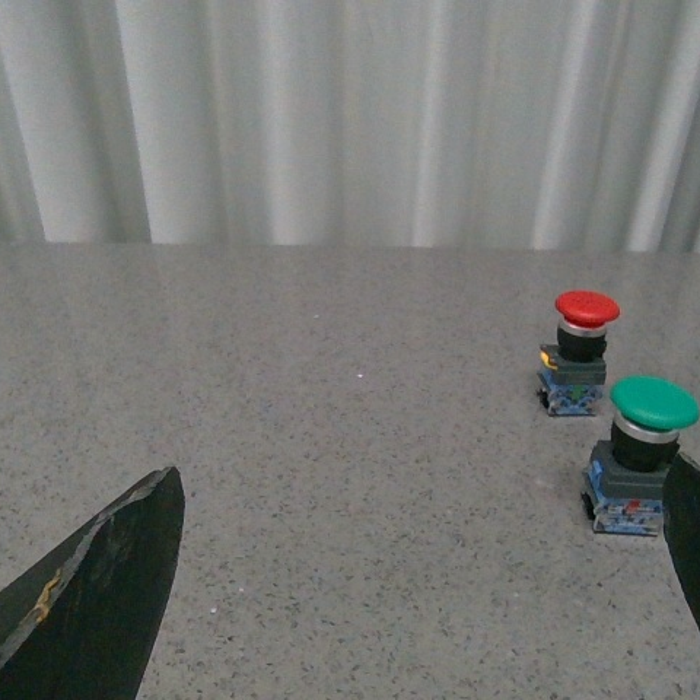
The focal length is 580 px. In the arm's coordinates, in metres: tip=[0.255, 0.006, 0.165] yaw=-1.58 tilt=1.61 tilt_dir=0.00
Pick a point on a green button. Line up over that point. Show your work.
Green button: pixel (633, 454)
Going straight down, the gripper lands: below the picture
Error right in the picture ≈ 0.119 m
Error up in the picture ≈ 0.135 m
Picture right, in the arm's axes = (cos(yaw), sin(yaw)) = (cos(-1.58), sin(-1.58)) = (-0.009, -1.000)
Picture up, in the arm's axes = (-sin(yaw), cos(yaw)) = (1.000, -0.009)
Move = error right * picture right + error up * picture up = 0.119 * (-0.009, -1.000) + 0.135 * (1.000, -0.009) = (0.134, -0.120) m
Goal = tip + move = (0.255, 0.006) + (0.134, -0.120) = (0.389, -0.114) m
Distance to move = sqrt(0.134^2 + (-0.120)^2) = 0.180 m
Lined up before the move (within 0.02 m)? 0.180 >= 0.02, so no
